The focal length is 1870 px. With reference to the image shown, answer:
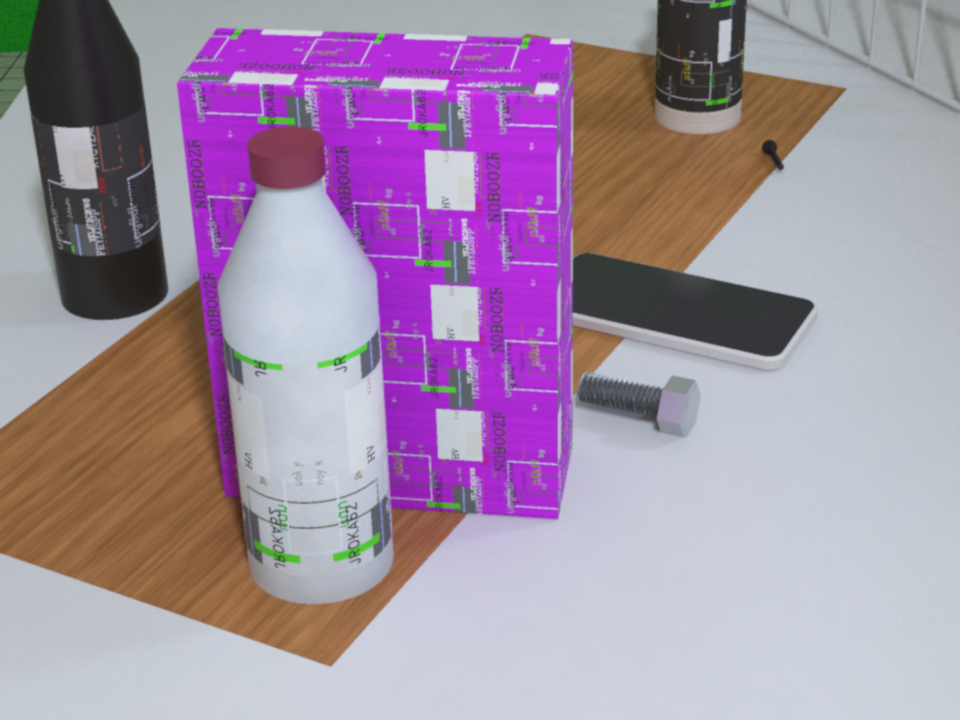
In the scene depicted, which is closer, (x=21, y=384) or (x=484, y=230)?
(x=484, y=230)

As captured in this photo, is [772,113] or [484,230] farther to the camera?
[772,113]

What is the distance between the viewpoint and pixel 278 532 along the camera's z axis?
79.2cm

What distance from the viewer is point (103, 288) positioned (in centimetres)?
101.5

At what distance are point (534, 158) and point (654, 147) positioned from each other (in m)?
0.45

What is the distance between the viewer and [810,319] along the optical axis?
99.3 cm

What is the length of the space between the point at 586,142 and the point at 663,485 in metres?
0.39

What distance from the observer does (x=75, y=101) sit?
95.8 centimetres

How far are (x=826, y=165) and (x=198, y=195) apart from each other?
1.662 feet

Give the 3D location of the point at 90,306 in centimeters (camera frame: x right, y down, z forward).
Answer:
(-21.3, -2.9, 102.2)

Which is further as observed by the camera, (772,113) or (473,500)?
(772,113)

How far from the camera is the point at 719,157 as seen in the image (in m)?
1.18

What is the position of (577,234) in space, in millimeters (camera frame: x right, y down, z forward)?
(57, -74, 1098)

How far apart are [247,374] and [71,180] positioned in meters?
0.28

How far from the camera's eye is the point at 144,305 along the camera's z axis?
103.0 centimetres

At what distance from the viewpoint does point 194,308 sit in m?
1.03

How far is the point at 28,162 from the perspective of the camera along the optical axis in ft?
3.95
